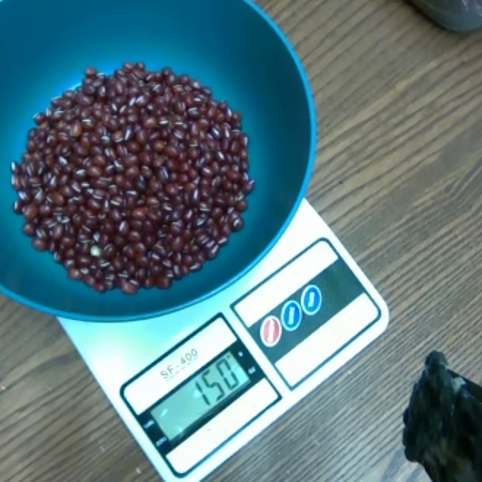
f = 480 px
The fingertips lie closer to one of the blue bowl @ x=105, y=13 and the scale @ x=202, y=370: the scale.
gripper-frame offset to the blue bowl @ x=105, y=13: Left: 4.5 cm, up: 6.0 cm and forward: 19.6 cm.
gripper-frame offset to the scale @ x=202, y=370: Right: 0.6 cm, down: 11.1 cm and forward: 12.1 cm.
